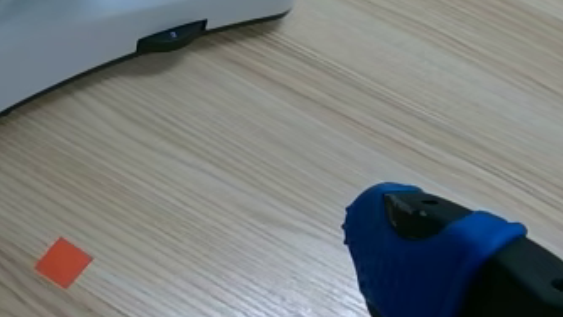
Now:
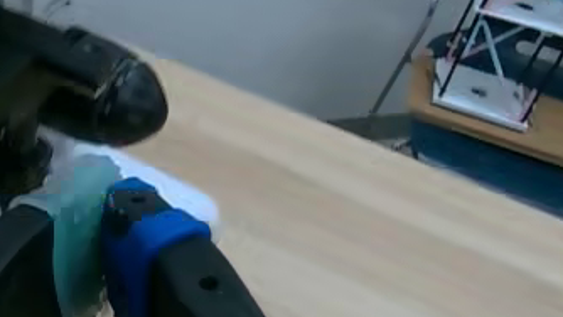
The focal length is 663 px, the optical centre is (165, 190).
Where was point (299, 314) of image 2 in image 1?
[380, 77]
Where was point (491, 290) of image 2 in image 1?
out of view
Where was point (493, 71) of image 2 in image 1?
out of view
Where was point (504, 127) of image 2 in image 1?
out of view
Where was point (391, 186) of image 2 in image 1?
out of view
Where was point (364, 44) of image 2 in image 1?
out of view
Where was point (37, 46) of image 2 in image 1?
out of view
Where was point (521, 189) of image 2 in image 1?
out of view
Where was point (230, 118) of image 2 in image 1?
out of view
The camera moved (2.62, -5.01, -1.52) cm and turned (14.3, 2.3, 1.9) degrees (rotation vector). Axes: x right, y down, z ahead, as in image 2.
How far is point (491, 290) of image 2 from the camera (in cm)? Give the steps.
In image 1: out of view, so can't triangulate
Depth ≈ 45.0 cm
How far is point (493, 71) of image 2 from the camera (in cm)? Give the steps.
In image 1: out of view, so can't triangulate
Depth ≈ 119.4 cm
